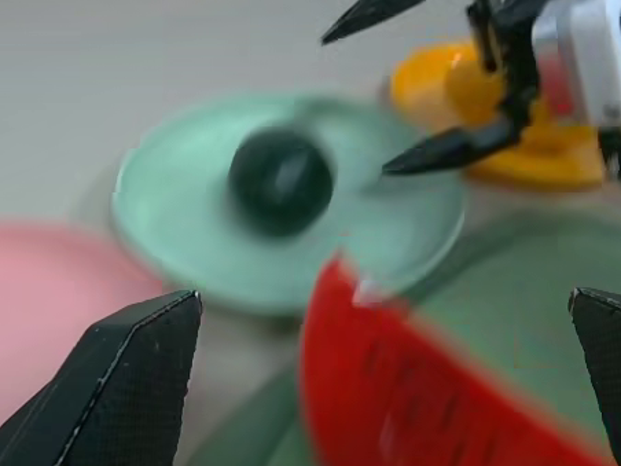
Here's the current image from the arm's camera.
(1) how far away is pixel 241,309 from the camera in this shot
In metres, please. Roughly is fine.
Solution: 0.26 metres
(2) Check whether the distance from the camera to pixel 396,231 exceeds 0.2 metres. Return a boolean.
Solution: true
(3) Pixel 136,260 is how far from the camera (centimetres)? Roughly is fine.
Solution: 27 centimetres
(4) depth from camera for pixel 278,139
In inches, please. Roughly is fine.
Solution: 11 inches
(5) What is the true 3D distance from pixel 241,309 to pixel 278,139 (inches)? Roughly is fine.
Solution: 3 inches
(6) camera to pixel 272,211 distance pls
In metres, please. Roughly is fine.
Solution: 0.27 metres
